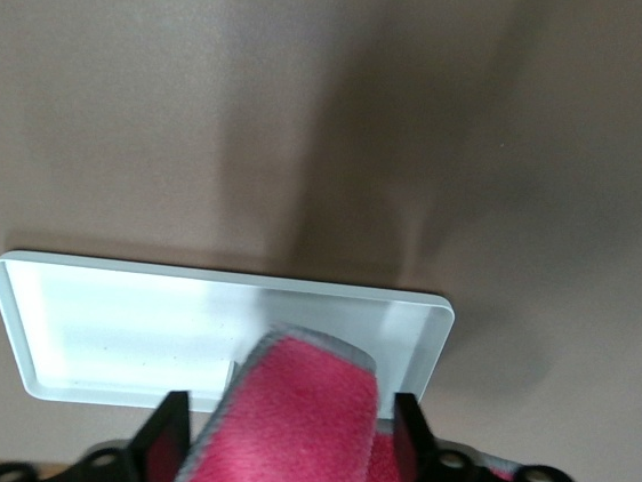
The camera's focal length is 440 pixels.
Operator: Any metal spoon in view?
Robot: No.
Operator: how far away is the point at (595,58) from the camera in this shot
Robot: Approx. 17.6 cm.
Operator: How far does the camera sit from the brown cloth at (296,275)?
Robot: There isn't a brown cloth in this view.
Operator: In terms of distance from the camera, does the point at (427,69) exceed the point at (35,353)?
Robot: No.
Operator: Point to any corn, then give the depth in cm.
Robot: I can't see the corn here.
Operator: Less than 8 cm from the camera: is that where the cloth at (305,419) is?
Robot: No.
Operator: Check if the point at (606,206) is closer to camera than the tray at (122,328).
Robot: Yes.
